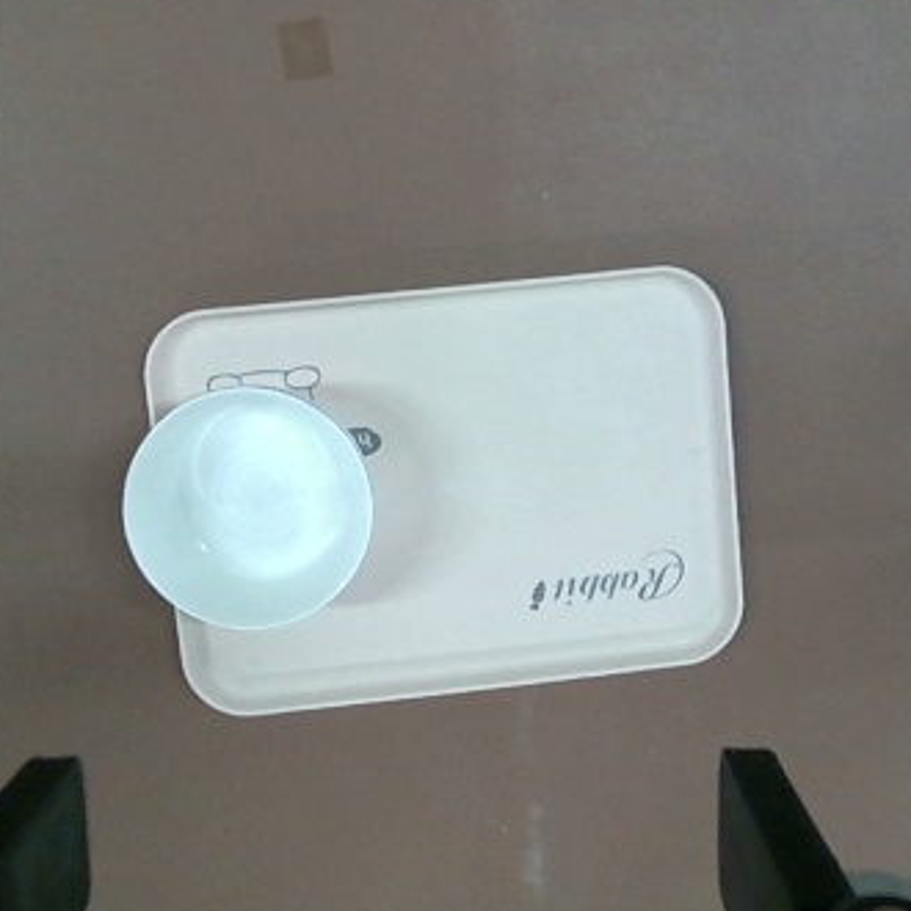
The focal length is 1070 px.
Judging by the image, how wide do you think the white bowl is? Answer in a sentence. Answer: I'd estimate 12.0 cm.
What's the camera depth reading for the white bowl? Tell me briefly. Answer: Estimated at 55.7 cm.
